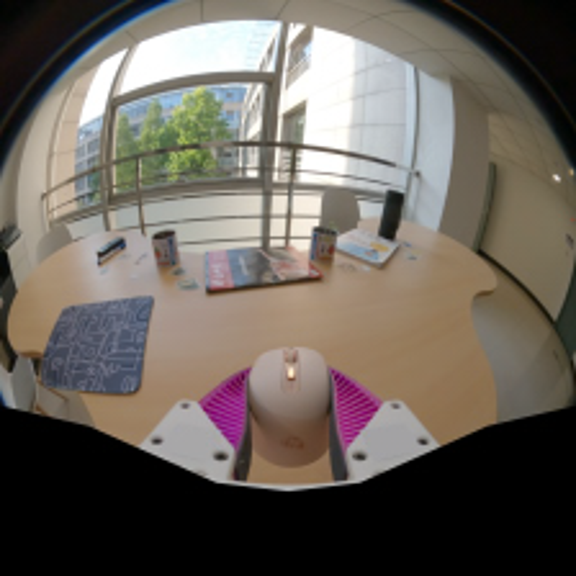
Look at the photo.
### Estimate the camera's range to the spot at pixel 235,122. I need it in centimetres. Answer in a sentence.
The spot at pixel 235,122 is at a depth of 142.1 cm.

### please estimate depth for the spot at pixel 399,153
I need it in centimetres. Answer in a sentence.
In this image, the depth of the spot at pixel 399,153 is roughly 201.5 cm.

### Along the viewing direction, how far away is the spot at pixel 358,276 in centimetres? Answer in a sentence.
From where the picture was taken, the spot at pixel 358,276 is about 57.8 cm away.

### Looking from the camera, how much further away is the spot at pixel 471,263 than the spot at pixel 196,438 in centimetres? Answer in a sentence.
The spot at pixel 471,263 is farther from the camera than the spot at pixel 196,438 by 74.1 cm.

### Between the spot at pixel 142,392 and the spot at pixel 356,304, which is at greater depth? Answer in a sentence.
Given the spot at pixel 142,392 and the spot at pixel 356,304, the farther one from the lens is the spot at pixel 356,304.

